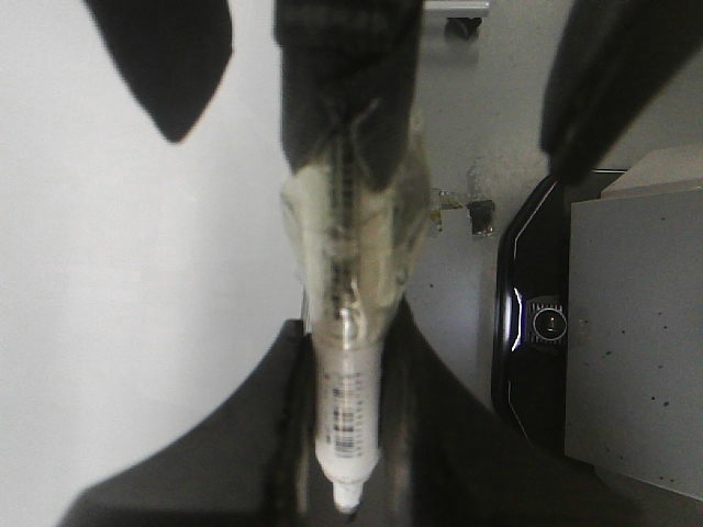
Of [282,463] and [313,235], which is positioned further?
[313,235]

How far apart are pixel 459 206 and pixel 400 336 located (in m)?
0.963

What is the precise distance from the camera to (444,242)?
1.041 m

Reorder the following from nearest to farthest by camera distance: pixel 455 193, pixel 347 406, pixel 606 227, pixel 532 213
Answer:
1. pixel 347 406
2. pixel 606 227
3. pixel 532 213
4. pixel 455 193

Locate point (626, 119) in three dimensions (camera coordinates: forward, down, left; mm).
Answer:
(63, -14, -32)

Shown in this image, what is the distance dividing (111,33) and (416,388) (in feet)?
0.227

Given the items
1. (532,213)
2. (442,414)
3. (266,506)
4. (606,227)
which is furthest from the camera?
(532,213)

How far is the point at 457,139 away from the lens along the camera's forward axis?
1064 millimetres

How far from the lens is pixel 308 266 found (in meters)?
0.099

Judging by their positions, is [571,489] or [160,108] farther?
[160,108]

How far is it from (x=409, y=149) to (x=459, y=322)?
3.153ft

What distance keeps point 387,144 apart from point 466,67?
1073 mm

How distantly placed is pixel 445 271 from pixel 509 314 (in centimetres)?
14.9

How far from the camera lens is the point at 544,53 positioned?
106.1cm

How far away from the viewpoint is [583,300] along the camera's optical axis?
780 millimetres

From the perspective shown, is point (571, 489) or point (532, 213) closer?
point (571, 489)

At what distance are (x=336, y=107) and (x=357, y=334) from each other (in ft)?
0.146

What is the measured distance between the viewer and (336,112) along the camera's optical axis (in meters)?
0.080

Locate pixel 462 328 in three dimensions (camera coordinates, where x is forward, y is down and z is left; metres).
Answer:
(1.014, 0.169, -0.208)

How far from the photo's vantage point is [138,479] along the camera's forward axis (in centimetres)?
6.1

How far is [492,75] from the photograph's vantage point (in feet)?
3.514

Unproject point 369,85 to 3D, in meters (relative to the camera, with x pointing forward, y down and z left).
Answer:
(0.078, -0.022, -0.002)

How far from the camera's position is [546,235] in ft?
2.928
